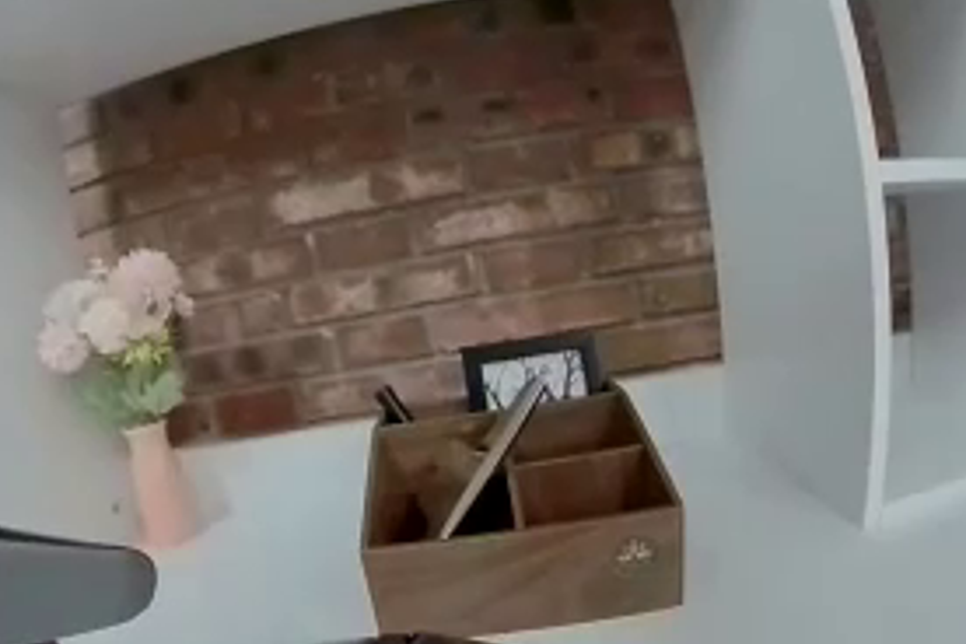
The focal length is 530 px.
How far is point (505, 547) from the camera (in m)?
0.301
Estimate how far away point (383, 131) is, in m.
0.579
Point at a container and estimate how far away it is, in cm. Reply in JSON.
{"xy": [519, 575], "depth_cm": 30.4}
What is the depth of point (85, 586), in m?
0.146
